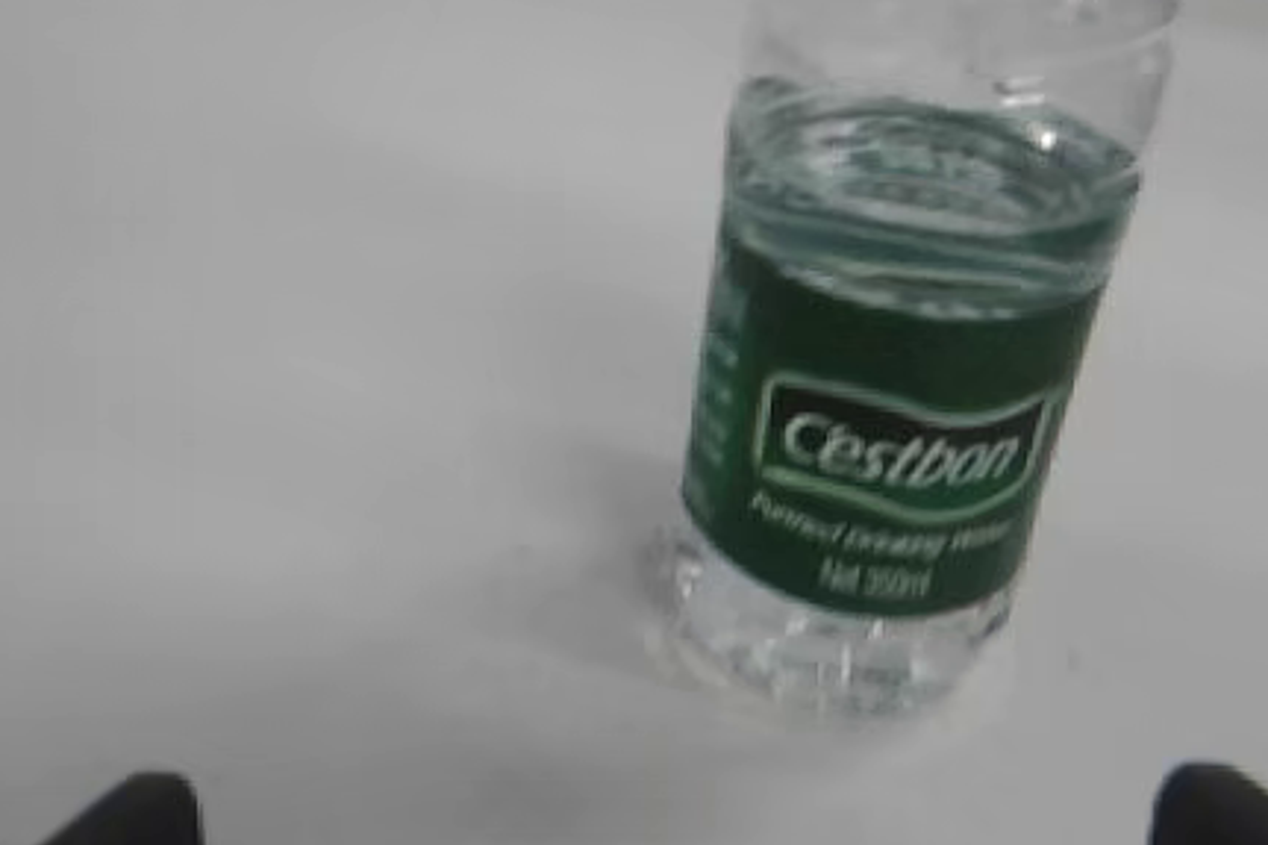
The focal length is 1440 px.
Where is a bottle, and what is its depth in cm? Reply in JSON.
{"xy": [884, 357], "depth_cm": 19.9}
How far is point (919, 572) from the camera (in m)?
0.221
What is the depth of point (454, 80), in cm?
46.0
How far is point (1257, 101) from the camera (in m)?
0.500
